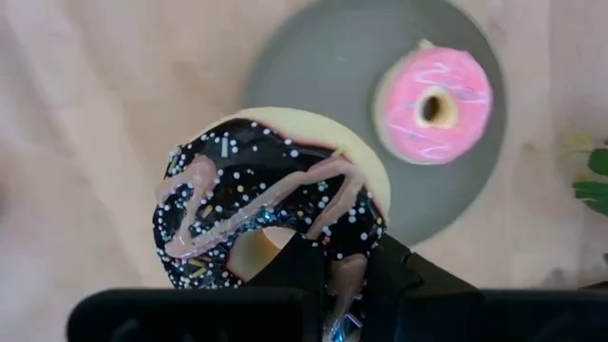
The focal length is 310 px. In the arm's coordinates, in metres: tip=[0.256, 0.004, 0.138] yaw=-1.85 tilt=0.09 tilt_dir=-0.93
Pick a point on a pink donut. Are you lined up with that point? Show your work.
Pink donut: at (433, 99)
Where the gripper would land: (308, 143)
Gap right in the image ≈ 0.088 m
Gap up in the image ≈ 0.037 m
Image right, in the arm's axes = (cos(yaw), sin(yaw)) = (cos(-1.85), sin(-1.85)) = (-0.276, -0.961)
Image up, in the arm's axes = (-sin(yaw), cos(yaw)) = (0.961, -0.276)
Move = gap right × image right + gap up × image up = 0.088 × (-0.276, -0.961) + 0.037 × (0.961, -0.276) = (0.011, -0.095) m
Goal = tip + move = (0.256, 0.004) + (0.011, -0.095) = (0.267, -0.091) m
Length of the move = √(0.011² + (-0.095)²) = 0.096 m
Lined up (within 0.02 m)? 0.096 ≥ 0.02, so no
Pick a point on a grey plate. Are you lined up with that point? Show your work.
Grey plate: at (334, 47)
Where the gripper would land: (308, 143)
Gap right in the image ≈ 0.019 m
Gap up in the image ≈ 0.073 m
Image right, in the arm's axes = (cos(yaw), sin(yaw)) = (cos(-1.85), sin(-1.85)) = (-0.276, -0.961)
Image up, in the arm's axes = (-sin(yaw), cos(yaw)) = (0.961, -0.276)
Move = gap right × image right + gap up × image up = 0.019 × (-0.276, -0.961) + 0.073 × (0.961, -0.276) = (0.065, -0.038) m
Goal = tip + move = (0.256, 0.004) + (0.065, -0.038) = (0.321, -0.034) m
Length of the move = √(0.065² + (-0.038)²) = 0.075 m
Lined up (within 0.02 m)? 0.075 ≥ 0.02, so no
